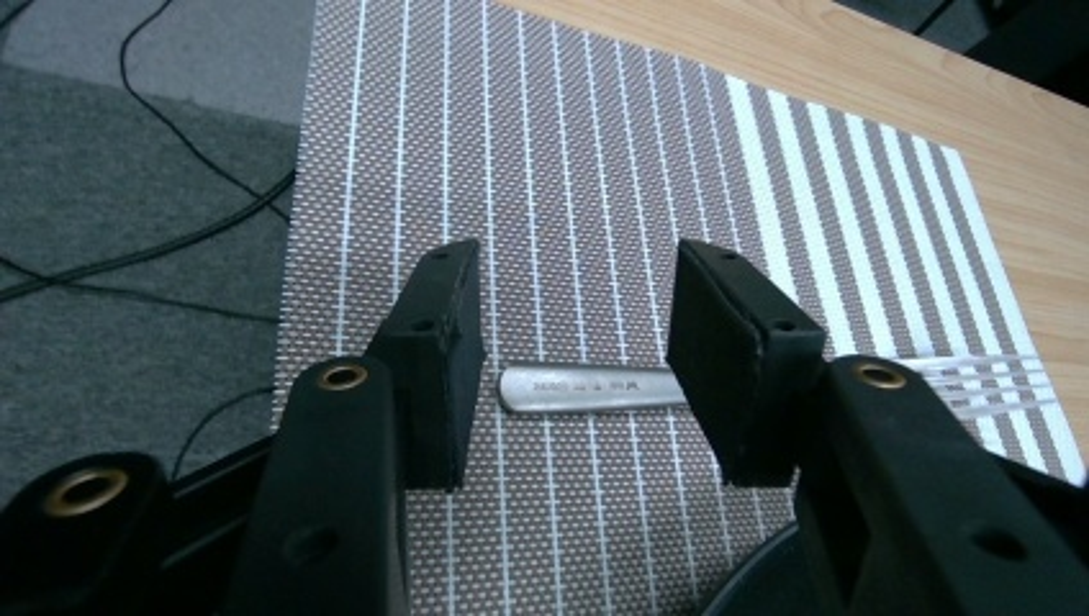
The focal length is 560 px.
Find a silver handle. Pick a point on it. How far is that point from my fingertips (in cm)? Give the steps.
Where the fingertips would meet: pixel (569, 284), depth ≈ 10.8 cm
Silver handle: pixel (543, 388), depth ≈ 14.4 cm
Forward = object depth - fingertip depth = 14.4 - 10.8 = 3.6 cm
Right of the fingertips ≈ -0.5 cm
Down from the fingertips ≈ 2.5 cm
Distance = √(forward² + right² + down²) = √(3.6² + (-0.5)² + 2.5²) = 4.4 cm
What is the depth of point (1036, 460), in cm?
21.7
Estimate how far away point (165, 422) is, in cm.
66.0
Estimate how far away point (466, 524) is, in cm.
12.7
